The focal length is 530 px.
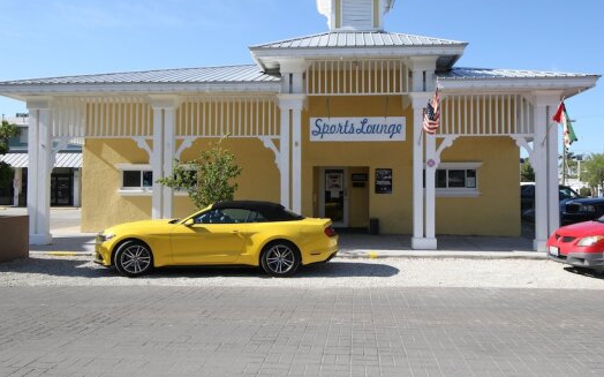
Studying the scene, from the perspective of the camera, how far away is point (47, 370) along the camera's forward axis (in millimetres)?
4772

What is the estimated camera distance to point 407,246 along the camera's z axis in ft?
44.0

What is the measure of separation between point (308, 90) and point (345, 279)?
5647mm

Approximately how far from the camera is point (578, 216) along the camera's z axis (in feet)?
54.4

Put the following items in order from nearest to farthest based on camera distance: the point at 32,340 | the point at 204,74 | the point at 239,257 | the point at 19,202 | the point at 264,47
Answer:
the point at 32,340
the point at 239,257
the point at 264,47
the point at 204,74
the point at 19,202

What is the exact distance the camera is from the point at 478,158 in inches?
625

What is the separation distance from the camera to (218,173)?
39.2 feet

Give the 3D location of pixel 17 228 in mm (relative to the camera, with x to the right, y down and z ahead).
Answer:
(-6086, 862, 11464)

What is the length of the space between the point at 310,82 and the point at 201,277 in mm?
6028

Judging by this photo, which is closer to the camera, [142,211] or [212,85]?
[212,85]

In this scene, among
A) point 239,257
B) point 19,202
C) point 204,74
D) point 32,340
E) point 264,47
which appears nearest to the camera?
point 32,340

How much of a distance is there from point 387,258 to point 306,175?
5.25 m

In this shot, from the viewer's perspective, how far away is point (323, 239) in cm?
977

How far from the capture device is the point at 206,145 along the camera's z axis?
16.3 m

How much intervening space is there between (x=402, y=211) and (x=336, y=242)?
6.50 m

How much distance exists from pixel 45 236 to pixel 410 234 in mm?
10157

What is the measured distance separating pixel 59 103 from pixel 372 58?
821 cm

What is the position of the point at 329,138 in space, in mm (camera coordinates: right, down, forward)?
(696, -1271, 13449)

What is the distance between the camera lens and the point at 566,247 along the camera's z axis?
1007 centimetres

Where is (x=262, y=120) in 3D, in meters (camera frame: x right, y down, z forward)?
(-1.04, -1.78, 13.74)

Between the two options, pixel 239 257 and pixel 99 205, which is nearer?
pixel 239 257

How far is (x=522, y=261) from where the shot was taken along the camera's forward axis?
1175cm

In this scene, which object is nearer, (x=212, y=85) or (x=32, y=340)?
(x=32, y=340)
